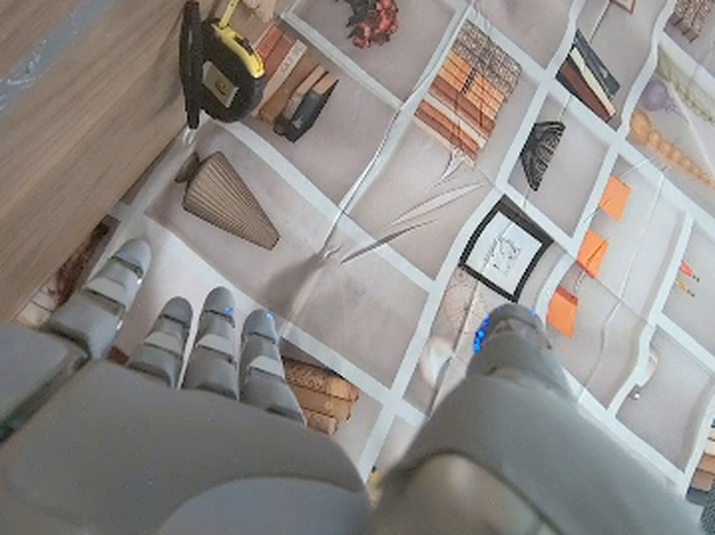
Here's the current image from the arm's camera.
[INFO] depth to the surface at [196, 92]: 33.4 cm
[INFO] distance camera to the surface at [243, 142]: 50.6 cm
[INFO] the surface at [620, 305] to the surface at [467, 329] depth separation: 12.9 cm
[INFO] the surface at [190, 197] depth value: 46.0 cm
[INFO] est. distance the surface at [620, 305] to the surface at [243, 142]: 57.1 cm
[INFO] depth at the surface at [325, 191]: 55.4 cm
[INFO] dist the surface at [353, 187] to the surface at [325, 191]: 3.8 cm
